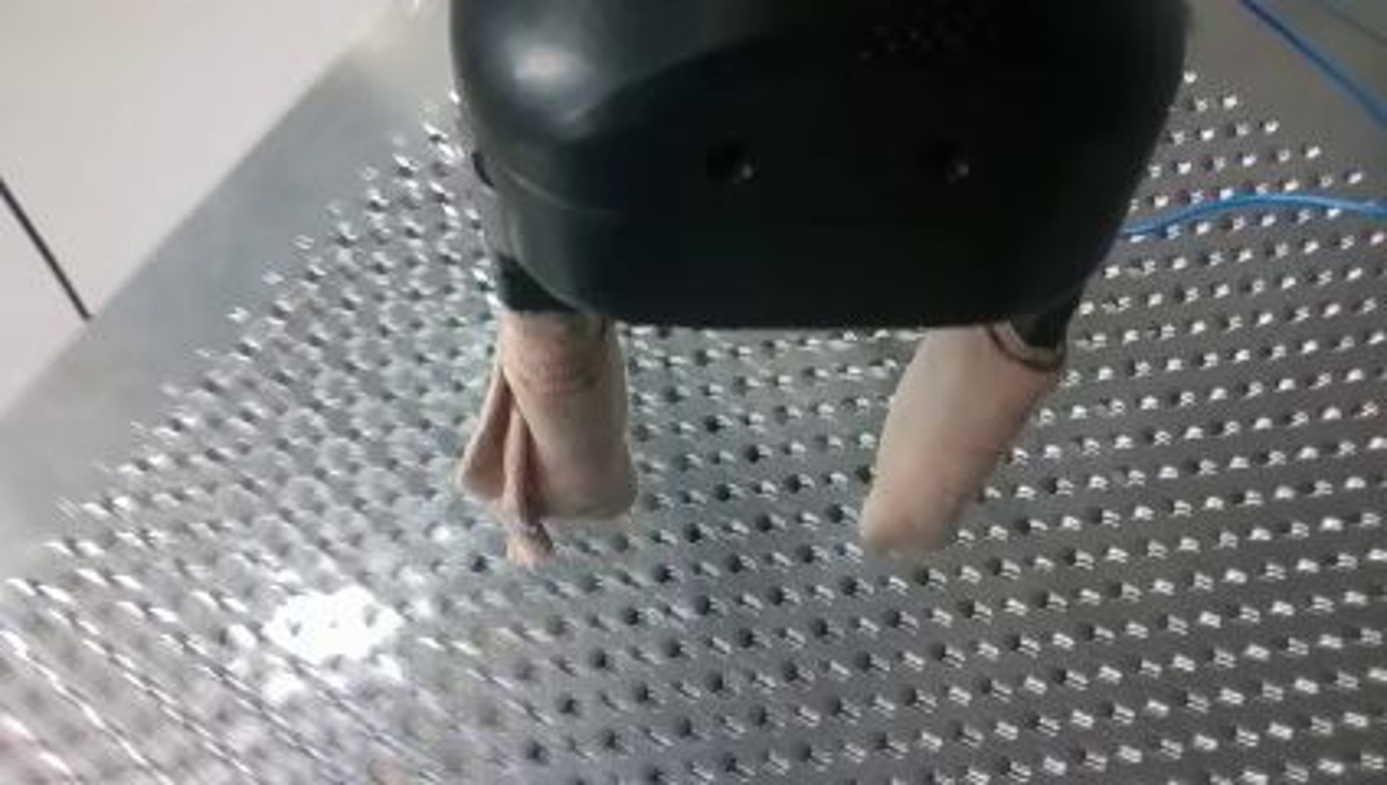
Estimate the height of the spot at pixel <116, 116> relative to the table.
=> 0.0cm.
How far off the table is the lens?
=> 38.4cm.
